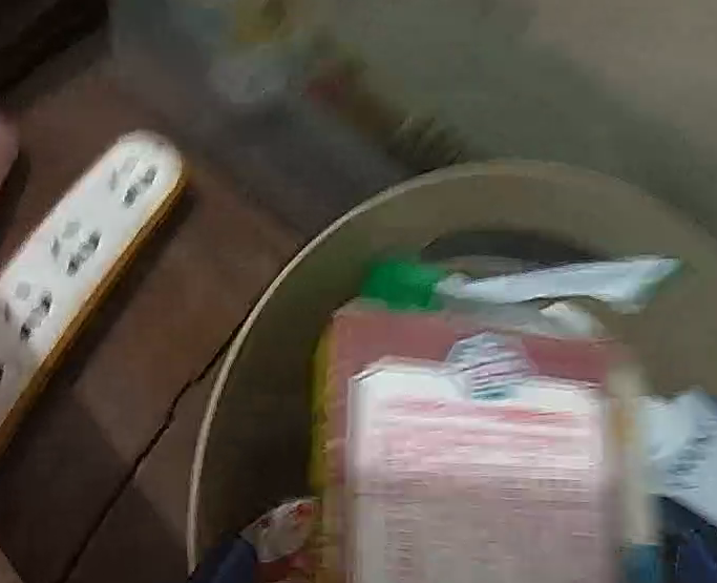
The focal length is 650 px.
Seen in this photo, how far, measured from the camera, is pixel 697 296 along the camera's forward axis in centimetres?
19.1

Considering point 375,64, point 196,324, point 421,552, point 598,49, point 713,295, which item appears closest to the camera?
point 421,552

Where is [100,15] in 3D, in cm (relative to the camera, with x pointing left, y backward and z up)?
(17.8, -38.0, 18.6)

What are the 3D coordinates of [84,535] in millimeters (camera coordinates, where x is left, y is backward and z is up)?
(145, -293, -118)

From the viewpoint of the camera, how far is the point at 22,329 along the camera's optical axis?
11.54 inches

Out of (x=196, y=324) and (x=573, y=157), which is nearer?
(x=573, y=157)

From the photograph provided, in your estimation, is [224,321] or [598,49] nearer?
[598,49]

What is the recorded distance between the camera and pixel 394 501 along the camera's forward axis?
10.8 centimetres

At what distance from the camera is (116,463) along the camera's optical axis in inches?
12.32

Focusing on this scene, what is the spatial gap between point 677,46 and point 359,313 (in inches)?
4.37

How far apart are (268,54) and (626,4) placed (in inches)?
5.87

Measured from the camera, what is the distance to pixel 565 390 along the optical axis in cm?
12.0

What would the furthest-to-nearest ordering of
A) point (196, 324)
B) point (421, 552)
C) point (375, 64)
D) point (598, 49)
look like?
point (196, 324) > point (375, 64) > point (598, 49) > point (421, 552)

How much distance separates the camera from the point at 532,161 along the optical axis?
0.684ft

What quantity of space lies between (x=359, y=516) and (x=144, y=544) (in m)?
0.241

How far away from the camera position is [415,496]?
10.9 cm

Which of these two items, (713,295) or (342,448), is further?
(713,295)

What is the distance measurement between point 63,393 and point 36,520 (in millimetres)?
68

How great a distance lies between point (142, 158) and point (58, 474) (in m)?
0.176

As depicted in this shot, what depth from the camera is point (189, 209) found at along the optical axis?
371 mm

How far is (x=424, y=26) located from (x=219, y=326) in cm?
21.4

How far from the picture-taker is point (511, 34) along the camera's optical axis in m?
0.177

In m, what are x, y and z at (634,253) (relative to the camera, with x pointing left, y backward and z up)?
(-0.085, -0.187, 0.013)
